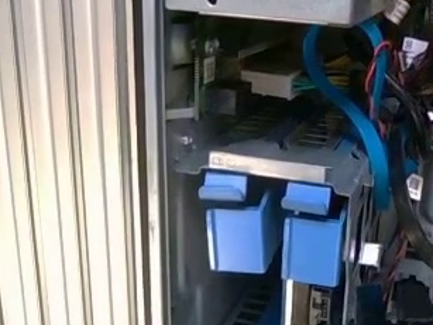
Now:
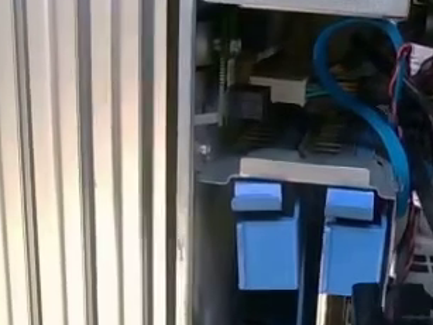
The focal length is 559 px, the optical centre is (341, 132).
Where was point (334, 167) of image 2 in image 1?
[296, 163]
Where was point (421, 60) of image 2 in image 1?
[415, 54]
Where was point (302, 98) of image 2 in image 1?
[289, 92]
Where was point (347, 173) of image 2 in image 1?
[307, 169]
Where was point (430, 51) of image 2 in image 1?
[425, 45]
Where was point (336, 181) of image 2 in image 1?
[296, 176]
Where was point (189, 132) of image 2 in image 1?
[157, 125]
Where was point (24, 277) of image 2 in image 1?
[74, 240]
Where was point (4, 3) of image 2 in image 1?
out of view
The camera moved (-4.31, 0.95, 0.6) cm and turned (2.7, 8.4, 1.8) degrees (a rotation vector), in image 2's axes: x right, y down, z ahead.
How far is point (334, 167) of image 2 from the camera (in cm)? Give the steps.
Same point in image 1: (296, 163)
Lens distortion: small
Without the rotation = (296, 163) rotated by (-2.7, -8.4, -1.8) degrees = (213, 193)
Shift in x = 213 - 334 = -121 px
Pixels from centre = 213 - 341 = -128 px
Depth = (focal length * move right - pixels from centre * move ahead) / shift = (559 * (-4.31) - (-128) * 0.6) / (-121) = (-2409.29 - (-76.8)) / (-121) = -2332.49 / (-121) = 19.3 cm
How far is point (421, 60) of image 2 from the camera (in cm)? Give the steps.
Same point in image 1: (415, 54)
Lens distortion: small
Without the rotation = (415, 54) rotated by (-2.7, -8.4, -1.8) degrees = (330, 80)
Shift in x = 330 - 421 = -91 px
Pixels from centre = 330 - 341 = -11 px
Depth = (focal length * move right - pixels from centre * move ahead) / shift = (559 * (-4.31) - (-11) * 0.6) / (-91) = (-2409.29 - (-6.6)) / (-91) = -2402.69 / (-91) = 26.4 cm
